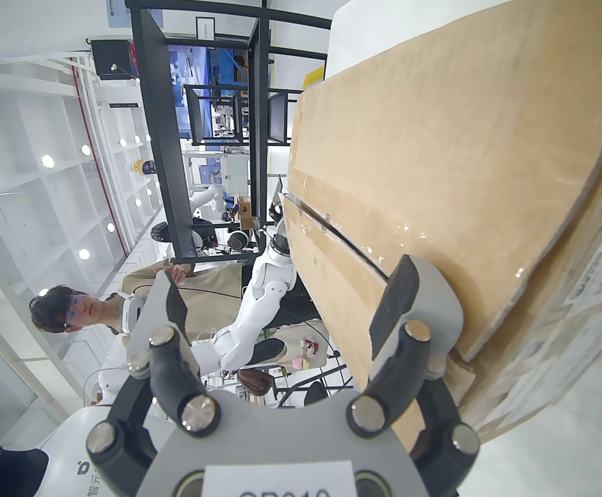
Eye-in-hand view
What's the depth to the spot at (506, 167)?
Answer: 0.071 m
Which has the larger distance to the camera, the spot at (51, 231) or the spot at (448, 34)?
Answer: the spot at (51, 231)
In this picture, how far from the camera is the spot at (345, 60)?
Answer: 0.474 m
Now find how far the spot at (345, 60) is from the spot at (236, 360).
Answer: 0.754 m
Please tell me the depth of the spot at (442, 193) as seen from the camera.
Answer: 0.099 m
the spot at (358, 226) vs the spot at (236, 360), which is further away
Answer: the spot at (236, 360)
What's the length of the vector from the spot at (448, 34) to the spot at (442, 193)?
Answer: 0.071 m
